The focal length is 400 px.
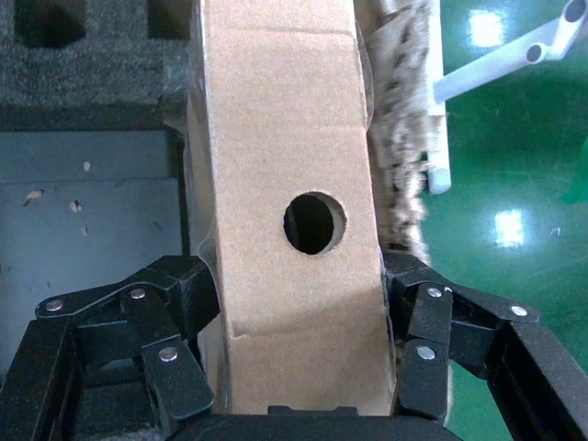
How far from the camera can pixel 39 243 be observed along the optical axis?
299 mm

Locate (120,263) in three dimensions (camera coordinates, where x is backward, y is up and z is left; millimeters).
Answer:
(-319, -35, 142)

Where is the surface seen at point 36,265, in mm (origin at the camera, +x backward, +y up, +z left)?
(-298, -35, 200)

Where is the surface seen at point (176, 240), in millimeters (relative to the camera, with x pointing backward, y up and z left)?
(-334, -17, 99)

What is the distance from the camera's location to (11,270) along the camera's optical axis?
29.2 centimetres

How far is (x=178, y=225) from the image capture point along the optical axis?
13.08 inches

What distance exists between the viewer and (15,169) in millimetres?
285

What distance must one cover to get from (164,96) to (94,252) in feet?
0.457

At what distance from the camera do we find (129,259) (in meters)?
0.321

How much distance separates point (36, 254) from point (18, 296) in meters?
0.034

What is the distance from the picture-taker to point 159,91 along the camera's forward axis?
10.44 inches

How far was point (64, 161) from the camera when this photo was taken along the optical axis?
296 millimetres

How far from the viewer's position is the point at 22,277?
0.964 ft

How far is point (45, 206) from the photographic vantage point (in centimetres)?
29.9
